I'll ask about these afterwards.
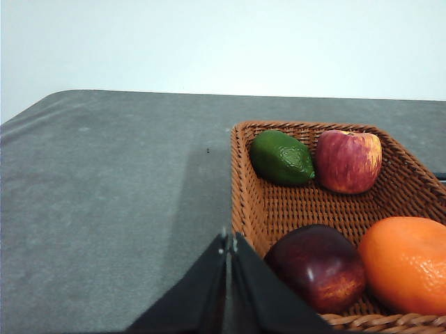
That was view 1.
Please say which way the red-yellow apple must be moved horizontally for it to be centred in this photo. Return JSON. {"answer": "left"}
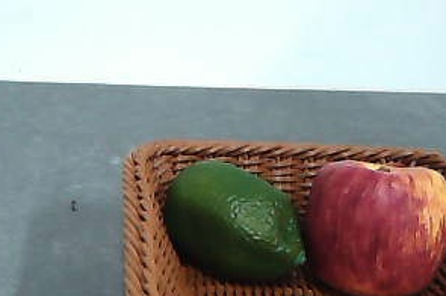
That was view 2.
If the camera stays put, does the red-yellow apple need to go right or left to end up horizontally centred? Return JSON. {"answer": "left"}
